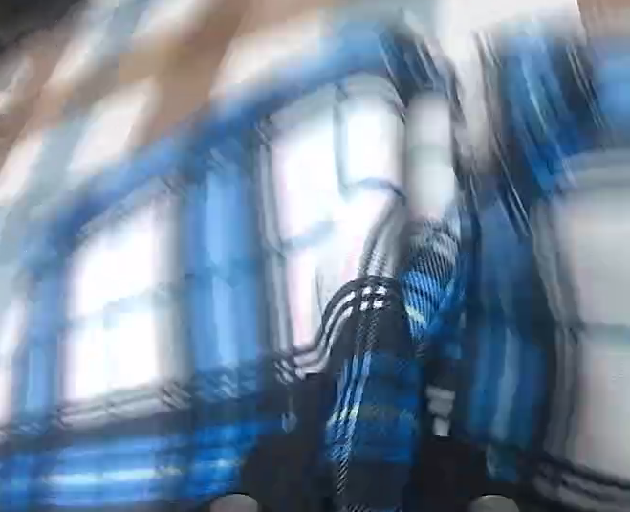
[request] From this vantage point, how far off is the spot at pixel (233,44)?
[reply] The depth is 0.320 meters.
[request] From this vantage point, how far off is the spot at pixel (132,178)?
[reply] The depth is 0.294 meters.
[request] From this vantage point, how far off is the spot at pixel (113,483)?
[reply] The depth is 0.194 meters.
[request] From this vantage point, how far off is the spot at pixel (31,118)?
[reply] The depth is 0.450 meters.
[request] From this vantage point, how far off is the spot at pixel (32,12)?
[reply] The depth is 1.980 meters.
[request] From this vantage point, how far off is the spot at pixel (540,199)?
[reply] The depth is 0.158 meters.
